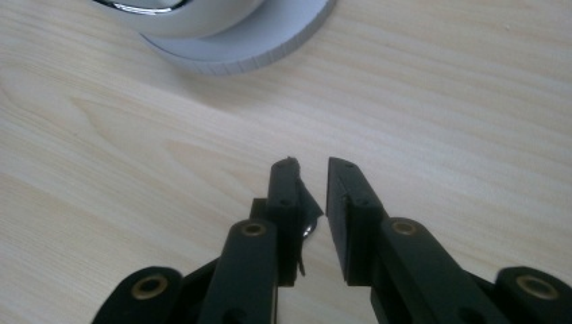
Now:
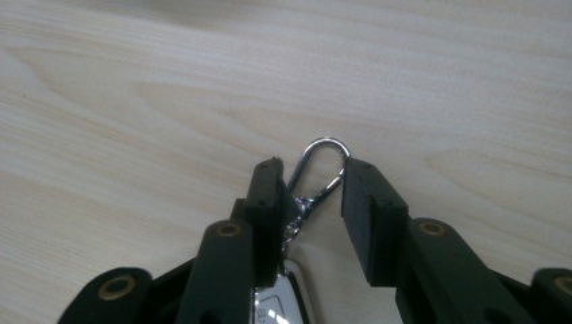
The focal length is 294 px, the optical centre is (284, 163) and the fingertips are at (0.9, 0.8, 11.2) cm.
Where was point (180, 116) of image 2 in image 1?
[195, 170]
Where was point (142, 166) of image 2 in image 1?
[158, 203]
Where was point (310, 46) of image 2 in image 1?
[298, 136]
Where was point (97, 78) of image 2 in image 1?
[137, 132]
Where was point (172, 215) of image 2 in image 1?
[175, 245]
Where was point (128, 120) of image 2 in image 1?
[155, 166]
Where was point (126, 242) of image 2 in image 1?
[132, 262]
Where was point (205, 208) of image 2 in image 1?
[203, 243]
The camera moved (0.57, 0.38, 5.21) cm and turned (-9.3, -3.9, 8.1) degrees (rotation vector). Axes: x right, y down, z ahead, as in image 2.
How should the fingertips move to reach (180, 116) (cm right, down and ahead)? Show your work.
Same point in image 1: (195, 170)
Lens distortion: small
Without the rotation = (195, 170) rotated by (9.3, 3.9, -8.1) degrees = (214, 133)
Disparity in x = 214 - 180 = 34 px
Pixels from centre = 214 - 284 = -70 px
Depth = (focal length × move right - pixels from centre × move ahead) / disparity = (294 × 0.57 - (-70) × 5.21) / 34 = (167.58 - (-364.7)) / 34 = 532.28 / 34 = 15.7 cm
Right of the camera = (x - centre x) × depth / focal length = (180 - 284) × 15.7 / 294 = -5.6 cm
Down from the camera = (y - centre y) × depth / focal length = (116 - 163) × 15.7 / 294 = -2.5 cm
Offset = (right, down, depth) - fingertips = (-5.6, -2.5, 15.7) - (0.9, 0.8, 11.2) = (-6.5, -3.3, 4.5) cm
If I closed now, would that point be between the fingertips? no
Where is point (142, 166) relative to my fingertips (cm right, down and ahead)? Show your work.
Same point in image 1: (158, 203)
Lens distortion: small
Without the rotation = (158, 203) rotated by (9.3, 3.9, -8.1) degrees = (186, 170)
Disparity in x = 186 - 142 = 44 px
Pixels from centre = 186 - 284 = -98 px
Depth = (focal length × move right - pixels from centre × move ahead) / disparity = (294 × 0.57 - (-98) × 5.21) / 44 = (167.58 - (-510.58)) / 44 = 678.16 / 44 = 15.4 cm
Right of the camera = (x - centre x) × depth / focal length = (142 - 284) × 15.4 / 294 = -7.4 cm
Down from the camera = (y - centre y) × depth / focal length = (166 - 163) × 15.4 / 294 = 0.2 cm
Offset = (right, down, depth) - fingertips = (-7.4, 0.2, 15.4) - (0.9, 0.8, 11.2) = (-8.3, -0.6, 4.2) cm
If I closed now, would that point be between the fingertips? no
